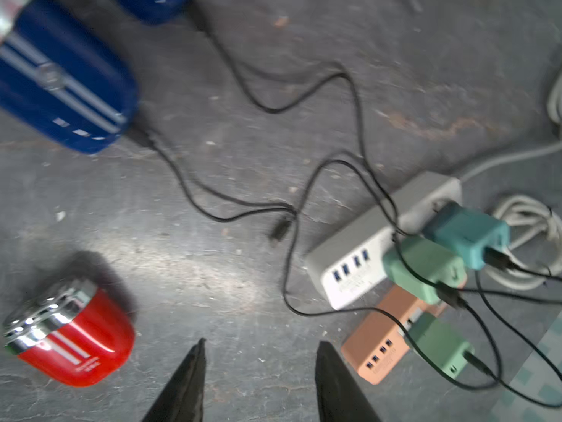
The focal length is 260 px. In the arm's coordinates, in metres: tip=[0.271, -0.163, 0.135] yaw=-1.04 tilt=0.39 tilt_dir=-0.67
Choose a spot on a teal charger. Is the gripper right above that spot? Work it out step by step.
Teal charger: pixel (465, 230)
Going straight down, the gripper lands at: (203, 235)
Offset right in the image ≈ 0.206 m
Offset up in the image ≈ -0.001 m
Image right, in the arm's axes = (cos(yaw), sin(yaw)) = (cos(-1.04), sin(-1.04)) = (0.506, -0.862)
Image up, in the arm's axes = (-sin(yaw), cos(yaw)) = (0.862, 0.506)
Move = offset right × image right + offset up × image up = 0.206 × (0.506, -0.862) + (-0.001) × (0.862, 0.506) = (0.103, -0.178) m
Target = tip + move = (0.271, -0.163) + (0.103, -0.178) = (0.374, -0.341) m
Distance to move = √(0.103² + (-0.178)²) = 0.206 m
Lined up (within 0.02 m)? 0.206 ≥ 0.02, so no
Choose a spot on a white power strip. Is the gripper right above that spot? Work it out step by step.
White power strip: pixel (345, 268)
Going straight down, the gripper lands at: (203, 235)
Offset right in the image ≈ 0.115 m
Offset up in the image ≈ -0.034 m
Image right, in the arm's axes = (cos(yaw), sin(yaw)) = (cos(-1.04), sin(-1.04)) = (0.506, -0.862)
Image up, in the arm's axes = (-sin(yaw), cos(yaw)) = (0.862, 0.506)
Move = offset right × image right + offset up × image up = 0.115 × (0.506, -0.862) + (-0.034) × (0.862, 0.506) = (0.029, -0.116) m
Target = tip + move = (0.271, -0.163) + (0.029, -0.116) = (0.300, -0.279) m
Distance to move = √(0.029² + (-0.116)²) = 0.120 m
Lined up (within 0.02 m)? 0.120 ≥ 0.02, so no
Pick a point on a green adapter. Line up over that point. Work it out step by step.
Green adapter: pixel (436, 338)
Going straight down, the gripper lands at: (203, 235)
Offset right in the image ≈ 0.219 m
Offset up in the image ≈ -0.118 m
Image right, in the arm's axes = (cos(yaw), sin(yaw)) = (cos(-1.04), sin(-1.04)) = (0.506, -0.862)
Image up, in the arm's axes = (-sin(yaw), cos(yaw)) = (0.862, 0.506)
Move = offset right × image right + offset up × image up = 0.219 × (0.506, -0.862) + (-0.118) × (0.862, 0.506) = (0.009, -0.248) m
Target = tip + move = (0.271, -0.163) + (0.009, -0.248) = (0.280, -0.411) m
Distance to move = √(0.009² + (-0.248)²) = 0.248 m
Already lined up (within 0.02 m)? 0.248 ≥ 0.02, so no
